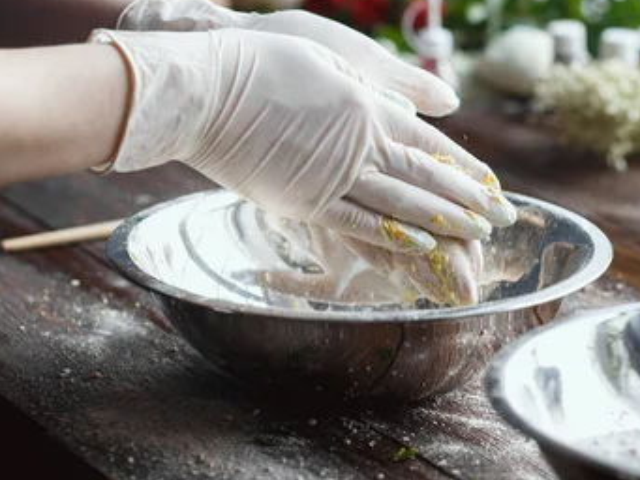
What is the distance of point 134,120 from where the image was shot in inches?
42.2

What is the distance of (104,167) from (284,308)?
0.63 feet

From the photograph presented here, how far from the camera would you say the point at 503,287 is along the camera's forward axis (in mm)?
1294

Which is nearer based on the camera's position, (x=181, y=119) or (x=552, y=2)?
(x=181, y=119)

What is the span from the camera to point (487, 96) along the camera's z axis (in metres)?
2.11

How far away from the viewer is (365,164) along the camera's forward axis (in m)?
1.15

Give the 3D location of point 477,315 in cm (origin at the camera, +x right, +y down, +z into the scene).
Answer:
(11, 5, 110)

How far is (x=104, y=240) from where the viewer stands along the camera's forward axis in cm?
161

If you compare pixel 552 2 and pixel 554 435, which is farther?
pixel 552 2

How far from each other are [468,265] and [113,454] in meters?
0.30

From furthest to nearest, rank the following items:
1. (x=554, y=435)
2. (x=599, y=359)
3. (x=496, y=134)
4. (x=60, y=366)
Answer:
(x=496, y=134), (x=60, y=366), (x=599, y=359), (x=554, y=435)

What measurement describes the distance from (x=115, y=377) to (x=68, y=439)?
0.39 feet

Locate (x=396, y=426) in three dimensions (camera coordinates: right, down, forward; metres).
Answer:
(0.06, 0.14, 1.17)

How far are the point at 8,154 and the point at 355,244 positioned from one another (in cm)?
32

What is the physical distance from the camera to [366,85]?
1223mm

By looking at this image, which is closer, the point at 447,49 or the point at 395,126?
the point at 395,126

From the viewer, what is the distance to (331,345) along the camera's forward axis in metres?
1.12

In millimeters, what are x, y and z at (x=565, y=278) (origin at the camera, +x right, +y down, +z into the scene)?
(198, 31, 1222)

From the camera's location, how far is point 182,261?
1.31 m

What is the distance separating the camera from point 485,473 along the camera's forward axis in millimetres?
1096

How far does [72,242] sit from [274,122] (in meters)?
0.54

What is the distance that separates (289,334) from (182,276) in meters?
0.21

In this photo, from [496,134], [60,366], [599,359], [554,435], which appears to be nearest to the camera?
[554,435]
